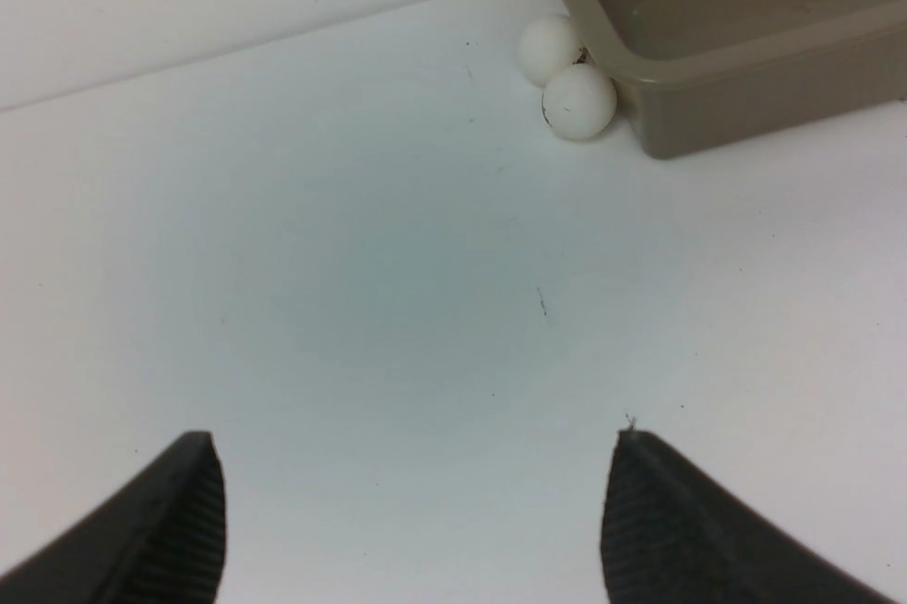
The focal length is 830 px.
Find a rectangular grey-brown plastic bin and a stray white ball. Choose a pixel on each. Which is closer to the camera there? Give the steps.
Rectangular grey-brown plastic bin: pixel (771, 52), depth ≈ 35.6 cm
Stray white ball: pixel (578, 102), depth ≈ 43.7 cm
Comparison: 35.6 < 43.7
Answer: rectangular grey-brown plastic bin
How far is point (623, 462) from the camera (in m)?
0.108
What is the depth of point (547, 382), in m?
0.383
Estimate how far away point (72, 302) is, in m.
0.458
